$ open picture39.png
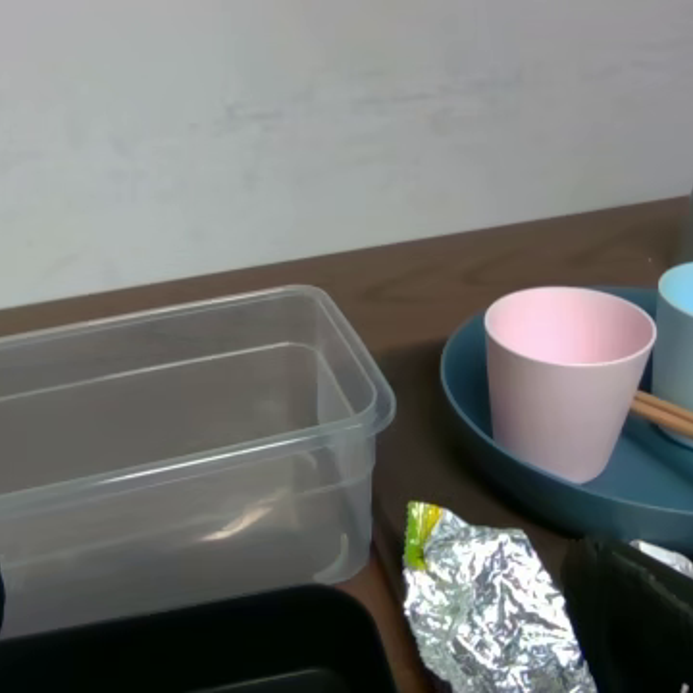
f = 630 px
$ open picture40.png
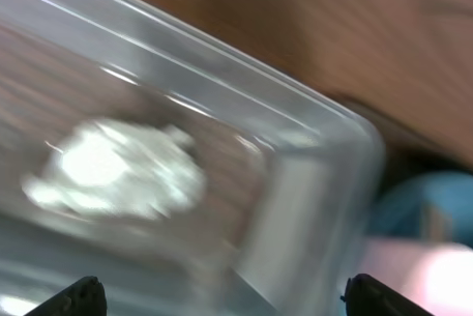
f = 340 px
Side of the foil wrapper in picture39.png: right.
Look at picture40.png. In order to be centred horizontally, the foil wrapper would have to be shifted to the right.
